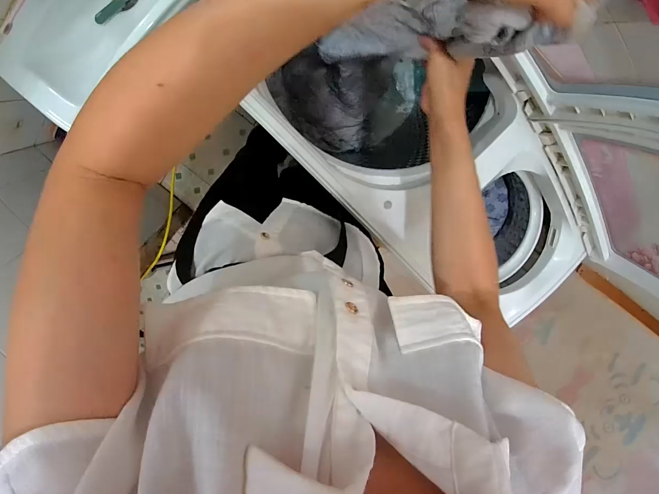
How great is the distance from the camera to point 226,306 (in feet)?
0.600

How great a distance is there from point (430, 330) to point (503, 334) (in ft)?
0.400

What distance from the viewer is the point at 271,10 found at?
0.373 ft

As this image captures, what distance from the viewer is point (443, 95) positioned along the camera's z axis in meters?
0.327

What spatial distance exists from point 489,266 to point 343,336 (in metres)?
0.233

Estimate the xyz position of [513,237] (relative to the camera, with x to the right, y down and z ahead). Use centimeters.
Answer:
(45.2, -2.5, 72.5)

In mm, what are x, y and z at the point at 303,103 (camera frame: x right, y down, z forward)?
(-63, -367, 788)

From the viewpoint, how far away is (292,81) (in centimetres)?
75.9

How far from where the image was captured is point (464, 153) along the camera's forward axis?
34.2 cm

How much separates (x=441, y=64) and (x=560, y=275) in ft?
1.726

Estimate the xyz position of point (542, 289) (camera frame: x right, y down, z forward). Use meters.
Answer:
(0.450, 0.087, 0.589)

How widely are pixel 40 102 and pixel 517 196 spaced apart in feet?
3.420

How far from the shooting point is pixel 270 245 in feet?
1.210

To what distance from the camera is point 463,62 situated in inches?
12.38

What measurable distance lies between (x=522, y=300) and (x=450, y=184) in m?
0.405

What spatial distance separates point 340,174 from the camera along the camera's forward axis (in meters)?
0.478

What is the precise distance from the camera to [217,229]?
40.5cm
